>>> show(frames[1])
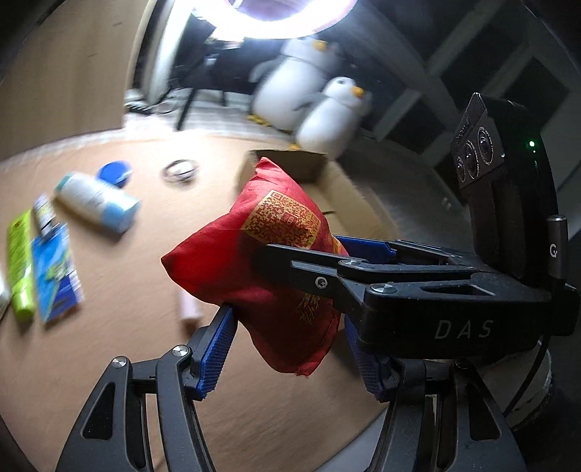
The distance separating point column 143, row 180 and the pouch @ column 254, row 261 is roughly 256 mm.
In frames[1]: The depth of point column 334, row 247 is 130 mm.
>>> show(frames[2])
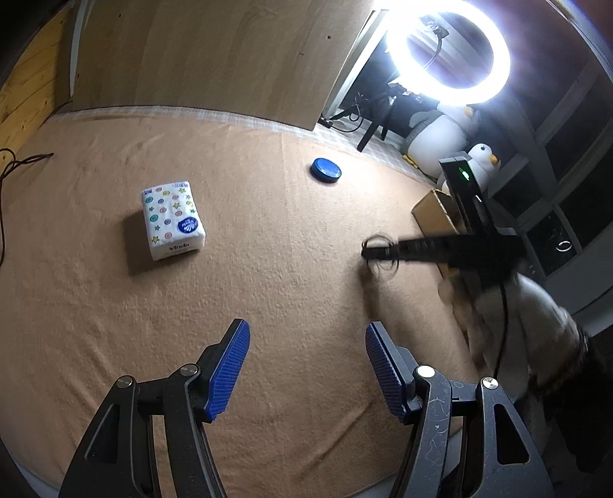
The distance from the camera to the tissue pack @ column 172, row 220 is 186 mm.
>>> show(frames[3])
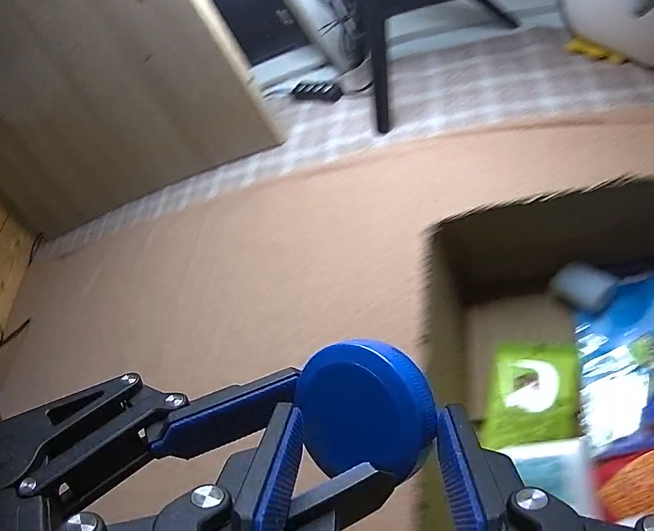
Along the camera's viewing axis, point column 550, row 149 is 271 mm out.
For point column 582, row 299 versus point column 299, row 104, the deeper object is point column 299, row 104.
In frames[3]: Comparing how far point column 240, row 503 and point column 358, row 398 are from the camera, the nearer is point column 240, row 503.
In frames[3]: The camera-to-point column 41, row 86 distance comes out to 425 mm.
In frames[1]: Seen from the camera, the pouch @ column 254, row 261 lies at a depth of 106 mm.
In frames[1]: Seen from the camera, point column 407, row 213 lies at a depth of 595 mm.
